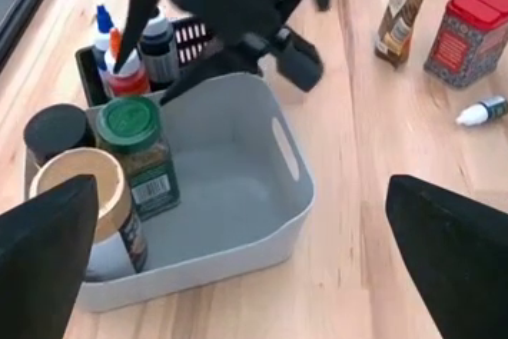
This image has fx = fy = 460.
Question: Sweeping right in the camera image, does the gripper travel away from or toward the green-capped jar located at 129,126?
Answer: away from

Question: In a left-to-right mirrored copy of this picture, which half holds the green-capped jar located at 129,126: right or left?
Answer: right

